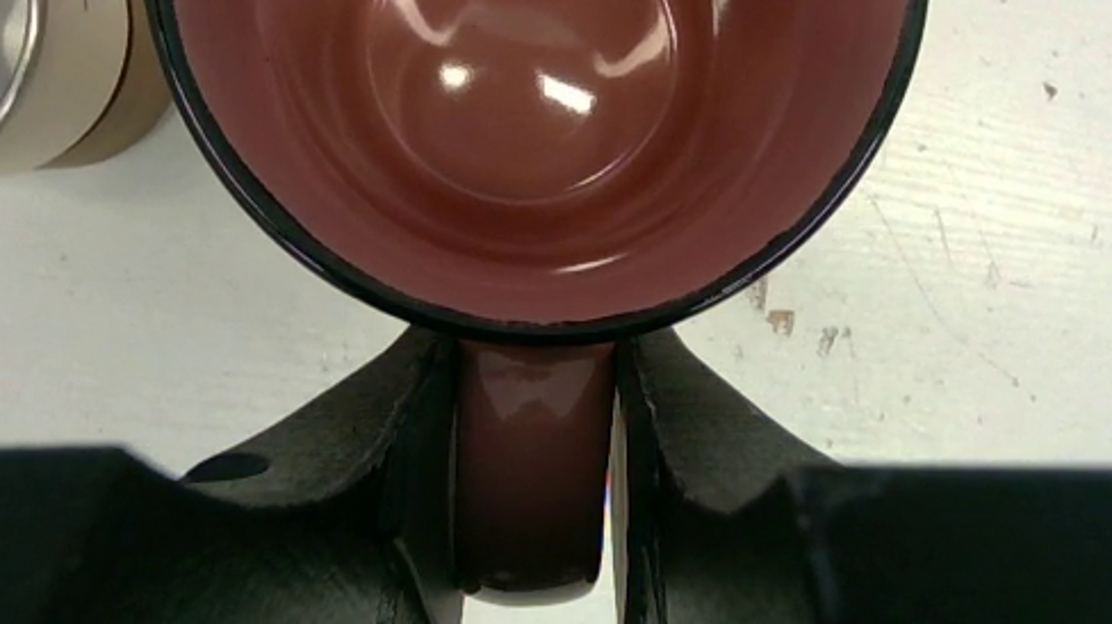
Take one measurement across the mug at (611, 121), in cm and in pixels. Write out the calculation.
Real size ≈ 7.2 cm
Opposite edges: (187, 121), (889, 121)
Size in pixels = 889 − 187 = 702 px
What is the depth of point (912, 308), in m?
0.247
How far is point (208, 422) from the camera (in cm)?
24.4
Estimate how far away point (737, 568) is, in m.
0.048
